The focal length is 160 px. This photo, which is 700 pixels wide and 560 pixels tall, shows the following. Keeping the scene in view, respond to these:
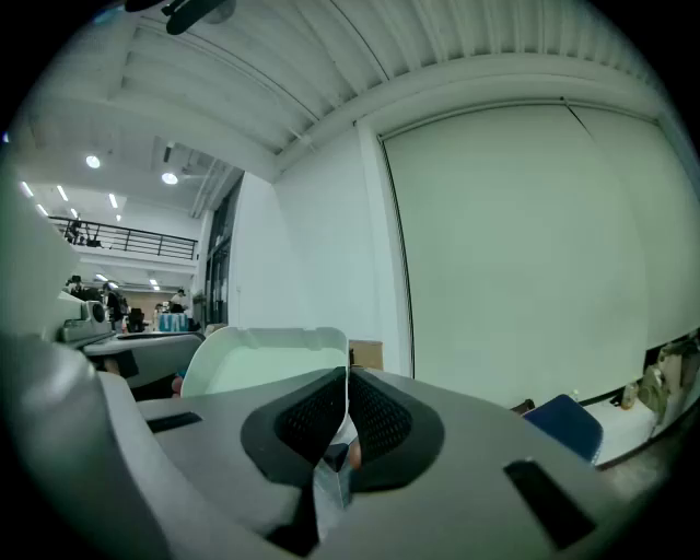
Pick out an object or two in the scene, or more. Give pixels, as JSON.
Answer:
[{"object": "dish", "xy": [263, 361]}]

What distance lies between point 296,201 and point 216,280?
3.719 m

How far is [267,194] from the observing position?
1.823 metres

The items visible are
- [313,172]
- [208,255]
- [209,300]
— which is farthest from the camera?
[208,255]

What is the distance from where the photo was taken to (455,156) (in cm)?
90.1

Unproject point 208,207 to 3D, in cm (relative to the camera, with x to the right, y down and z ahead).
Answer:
(-509.6, -263.7, 454.8)

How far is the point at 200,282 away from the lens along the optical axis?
13.063 ft

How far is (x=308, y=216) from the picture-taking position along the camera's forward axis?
1.321 meters

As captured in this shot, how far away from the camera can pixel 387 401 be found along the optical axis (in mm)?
71

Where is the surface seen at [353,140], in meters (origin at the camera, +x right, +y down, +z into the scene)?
(0.037, -1.222, 1.180)

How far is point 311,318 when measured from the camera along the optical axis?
1.167 m

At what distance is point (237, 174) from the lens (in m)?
3.641

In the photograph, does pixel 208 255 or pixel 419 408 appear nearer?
pixel 419 408

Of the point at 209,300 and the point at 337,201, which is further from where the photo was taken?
the point at 209,300

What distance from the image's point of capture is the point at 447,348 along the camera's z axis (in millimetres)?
834

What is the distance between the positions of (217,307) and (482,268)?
484.1cm

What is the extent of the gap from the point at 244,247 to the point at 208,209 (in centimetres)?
507.5

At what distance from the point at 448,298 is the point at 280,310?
51.23 inches
